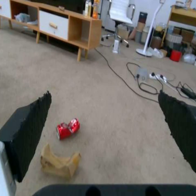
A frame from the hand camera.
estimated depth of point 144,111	1.06 metres.
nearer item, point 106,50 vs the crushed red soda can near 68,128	The crushed red soda can near 68,128.
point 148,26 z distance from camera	3.53 metres.
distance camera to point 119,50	2.44 metres.
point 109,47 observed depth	2.44 metres.
